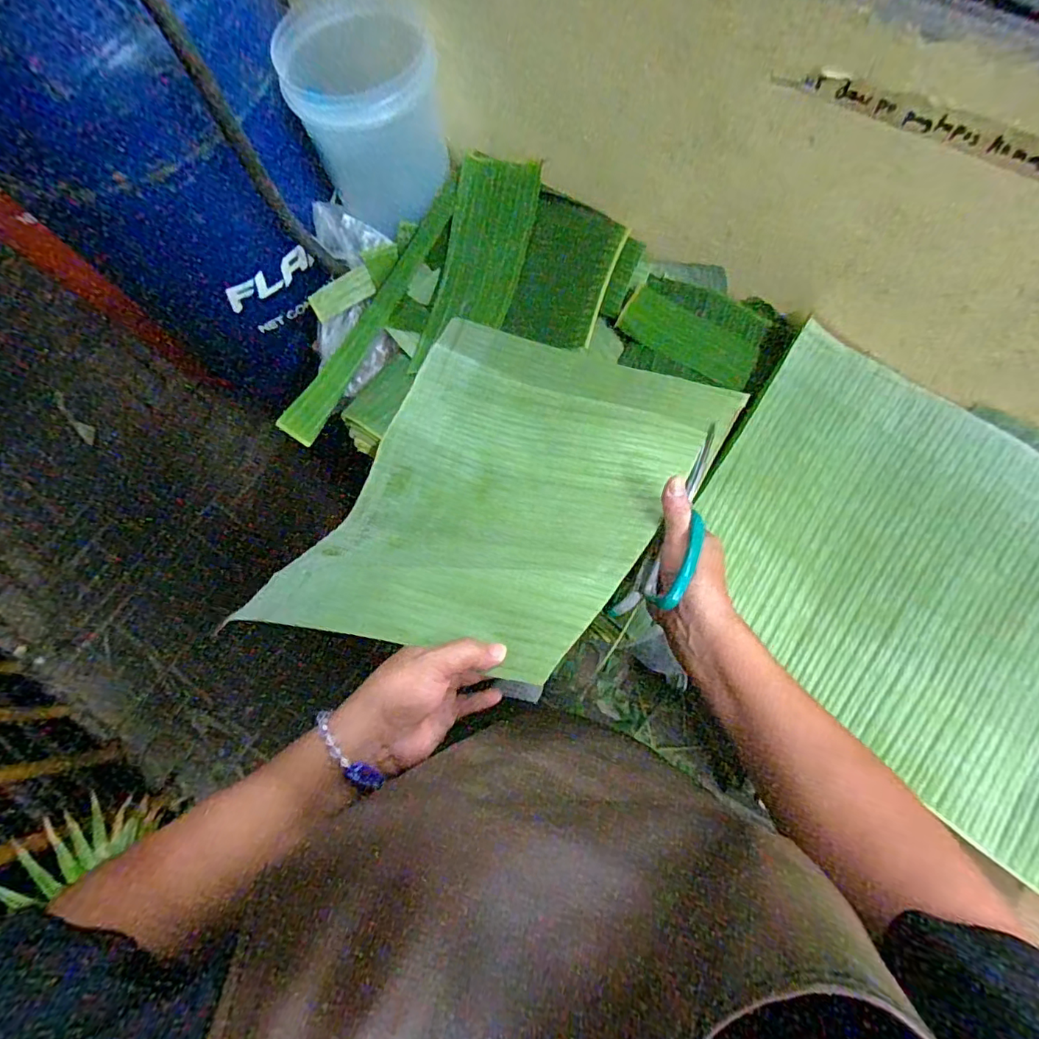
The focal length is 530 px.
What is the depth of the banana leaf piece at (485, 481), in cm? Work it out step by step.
Endpoints: (229, 618), (744, 396)
Physical span ≈ 54.0 cm
Span in pixels = sqrt((744 - 229)^2 + (618 - 396)^2) = 561 px
Distance = focal length * physical span / span in pixels = 530 * 54.0 / 561 = 51.0 cm
